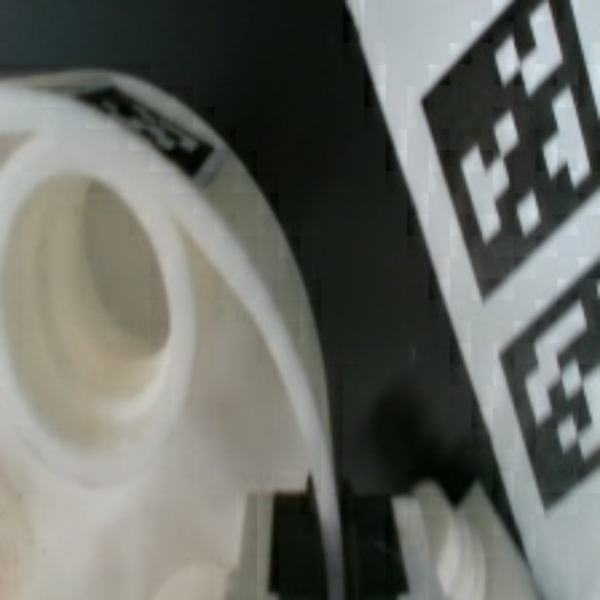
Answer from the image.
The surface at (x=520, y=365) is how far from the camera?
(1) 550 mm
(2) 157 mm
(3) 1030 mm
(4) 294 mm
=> 2
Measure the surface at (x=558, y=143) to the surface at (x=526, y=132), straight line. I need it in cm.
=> 1.1 cm
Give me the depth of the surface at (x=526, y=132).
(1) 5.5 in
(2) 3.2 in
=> 1
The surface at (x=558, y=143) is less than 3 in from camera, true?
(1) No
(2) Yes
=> 1
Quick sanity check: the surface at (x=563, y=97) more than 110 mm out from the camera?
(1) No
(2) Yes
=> 2
